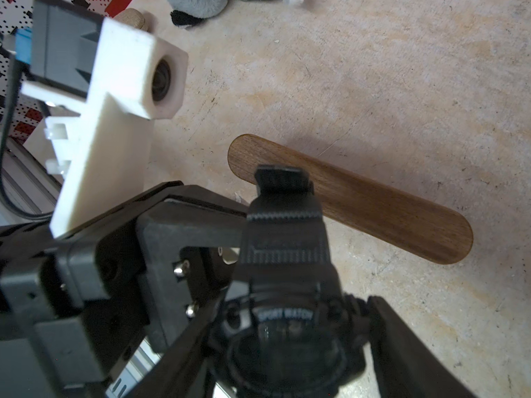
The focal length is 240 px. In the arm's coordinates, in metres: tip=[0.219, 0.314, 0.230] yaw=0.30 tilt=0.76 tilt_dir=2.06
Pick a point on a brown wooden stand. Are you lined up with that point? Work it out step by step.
Brown wooden stand: at (372, 204)
Where the gripper would land if it went straight down: (294, 318)
Error right in the image ~ 0.054 m
Error up in the image ~ 0.070 m
Image right, in the arm's axes = (cos(yaw), sin(yaw)) = (cos(0.30), sin(0.30)) = (0.955, 0.296)
Image up, in the arm's axes = (-sin(yaw), cos(yaw)) = (-0.296, 0.955)
Move = error right * image right + error up * image up = 0.054 * (0.955, 0.296) + 0.070 * (-0.296, 0.955) = (0.031, 0.083) m
Target = tip + move = (0.219, 0.314) + (0.031, 0.083) = (0.250, 0.397) m
Distance to move = sqrt(0.031**2 + 0.083**2) = 0.089 m
Lined up (within 0.02 m)? 0.089 >= 0.02, so no
